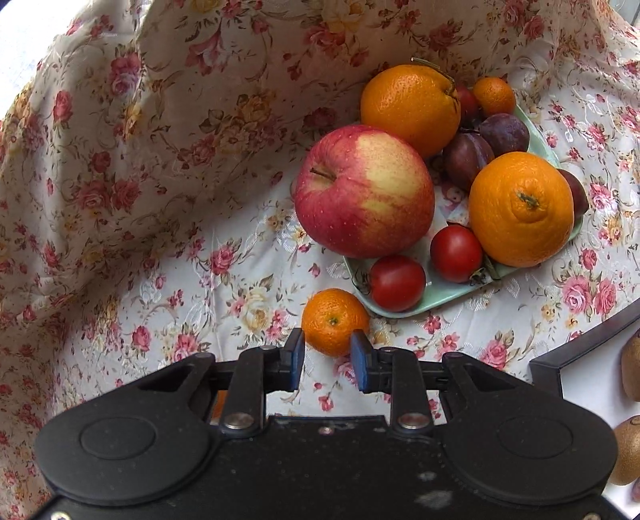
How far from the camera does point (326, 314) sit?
0.486ft

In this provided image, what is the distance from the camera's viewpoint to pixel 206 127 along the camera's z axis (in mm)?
168

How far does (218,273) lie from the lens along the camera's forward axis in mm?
218

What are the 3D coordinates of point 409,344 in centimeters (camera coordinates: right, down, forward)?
(5.2, 5.2, 17.9)

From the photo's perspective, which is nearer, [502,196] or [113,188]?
[502,196]

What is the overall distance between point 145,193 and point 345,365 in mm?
190

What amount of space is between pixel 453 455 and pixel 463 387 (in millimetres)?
28

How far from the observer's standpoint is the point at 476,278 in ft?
0.535

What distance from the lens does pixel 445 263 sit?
164 mm

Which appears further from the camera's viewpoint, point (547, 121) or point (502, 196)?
point (547, 121)

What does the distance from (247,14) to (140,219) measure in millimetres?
177

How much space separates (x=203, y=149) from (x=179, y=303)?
12.2 cm

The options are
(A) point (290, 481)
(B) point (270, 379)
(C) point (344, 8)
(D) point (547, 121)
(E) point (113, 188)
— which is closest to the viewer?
(A) point (290, 481)

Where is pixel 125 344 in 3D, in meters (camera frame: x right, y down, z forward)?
(-0.189, 0.076, 0.224)

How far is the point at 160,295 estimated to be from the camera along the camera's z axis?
0.226 m

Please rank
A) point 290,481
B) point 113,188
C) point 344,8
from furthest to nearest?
point 113,188 → point 344,8 → point 290,481

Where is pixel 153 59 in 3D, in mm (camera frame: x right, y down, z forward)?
(-97, -113, 115)

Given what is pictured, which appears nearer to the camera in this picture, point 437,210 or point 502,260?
point 502,260

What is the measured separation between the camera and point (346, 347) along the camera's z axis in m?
0.149

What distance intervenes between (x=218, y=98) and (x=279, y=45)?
1.93 inches

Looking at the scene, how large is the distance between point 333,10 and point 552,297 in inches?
9.11

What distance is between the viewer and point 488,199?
13.9 cm

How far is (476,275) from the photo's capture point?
16.3cm
